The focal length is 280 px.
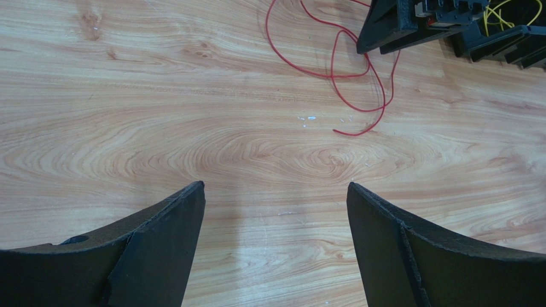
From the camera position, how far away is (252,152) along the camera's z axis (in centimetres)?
25.1

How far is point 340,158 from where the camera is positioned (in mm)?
287

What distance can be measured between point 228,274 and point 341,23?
0.312m

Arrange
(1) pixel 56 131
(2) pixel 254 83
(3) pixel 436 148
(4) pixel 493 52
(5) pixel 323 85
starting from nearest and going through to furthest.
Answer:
(1) pixel 56 131 → (2) pixel 254 83 → (5) pixel 323 85 → (3) pixel 436 148 → (4) pixel 493 52

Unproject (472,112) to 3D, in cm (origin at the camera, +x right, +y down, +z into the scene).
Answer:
(28.7, -6.4, 40.2)

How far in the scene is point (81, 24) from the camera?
0.223 metres

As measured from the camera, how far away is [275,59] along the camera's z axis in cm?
28.9

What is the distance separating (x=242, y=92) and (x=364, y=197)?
6.99 inches

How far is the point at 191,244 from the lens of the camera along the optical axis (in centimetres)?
12.5

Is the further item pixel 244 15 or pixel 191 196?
pixel 244 15

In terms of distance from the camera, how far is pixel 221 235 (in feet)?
0.725

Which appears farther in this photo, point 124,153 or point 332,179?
point 332,179

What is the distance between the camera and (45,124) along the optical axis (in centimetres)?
19.5

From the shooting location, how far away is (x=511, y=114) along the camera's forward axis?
444 mm

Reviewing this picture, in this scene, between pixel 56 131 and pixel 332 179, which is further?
pixel 332 179

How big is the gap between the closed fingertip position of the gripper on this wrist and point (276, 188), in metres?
0.101

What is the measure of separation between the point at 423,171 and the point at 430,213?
0.163 feet

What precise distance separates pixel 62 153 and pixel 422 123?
0.376m

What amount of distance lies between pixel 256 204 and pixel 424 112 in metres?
0.261

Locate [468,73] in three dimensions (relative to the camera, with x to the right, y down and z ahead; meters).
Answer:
(0.297, -0.128, 0.426)

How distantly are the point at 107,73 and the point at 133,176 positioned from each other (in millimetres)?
87

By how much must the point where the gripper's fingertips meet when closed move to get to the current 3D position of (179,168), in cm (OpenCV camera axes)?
(-7.8, -0.9, 7.3)

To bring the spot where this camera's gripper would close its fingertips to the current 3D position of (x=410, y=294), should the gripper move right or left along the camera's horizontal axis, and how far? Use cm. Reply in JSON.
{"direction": "right", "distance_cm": 3.9}

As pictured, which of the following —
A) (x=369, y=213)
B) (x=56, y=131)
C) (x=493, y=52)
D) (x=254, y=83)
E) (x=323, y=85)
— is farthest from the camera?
(x=493, y=52)

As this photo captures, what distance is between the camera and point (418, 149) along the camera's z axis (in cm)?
33.7

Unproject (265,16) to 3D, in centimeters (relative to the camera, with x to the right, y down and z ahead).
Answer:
(-1.2, -15.1, 30.0)

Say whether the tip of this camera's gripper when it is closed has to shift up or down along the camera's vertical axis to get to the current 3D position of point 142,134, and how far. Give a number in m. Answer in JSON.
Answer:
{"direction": "up", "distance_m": 0.036}
